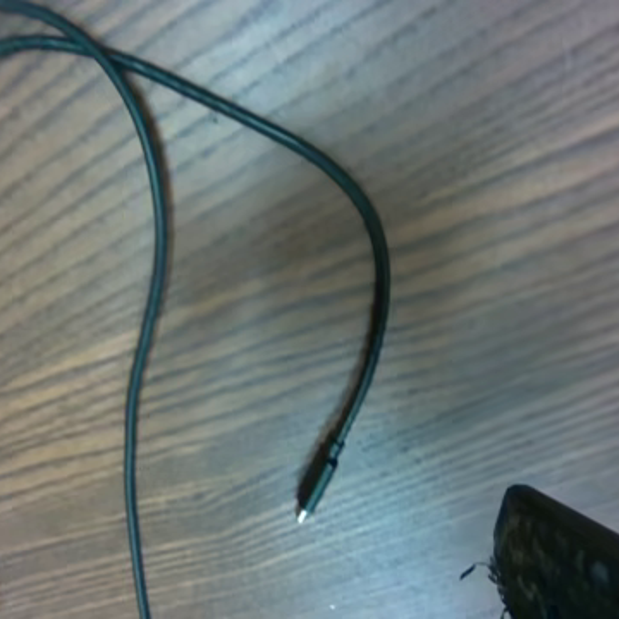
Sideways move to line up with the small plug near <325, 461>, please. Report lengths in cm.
3.6 cm right.
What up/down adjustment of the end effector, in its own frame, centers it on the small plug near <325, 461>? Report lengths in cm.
6.8 cm down.
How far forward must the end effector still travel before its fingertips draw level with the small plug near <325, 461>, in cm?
9.4 cm.
